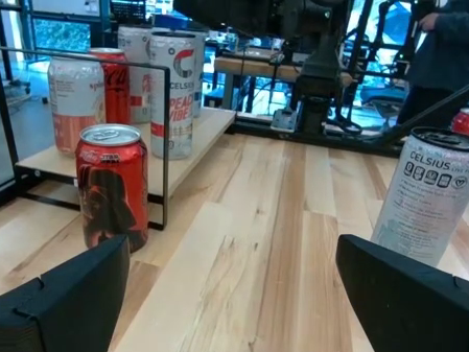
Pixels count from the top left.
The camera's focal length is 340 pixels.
1. Of the dark red can at <112, 153> or the black lid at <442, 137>, which one would someone be wrong to call the one on the right in this photo?
the dark red can
2. Exchanging the black lid with the dark red can at <112, 153>, does the dark red can at <112, 153> travel toward the image's left or right side?
right
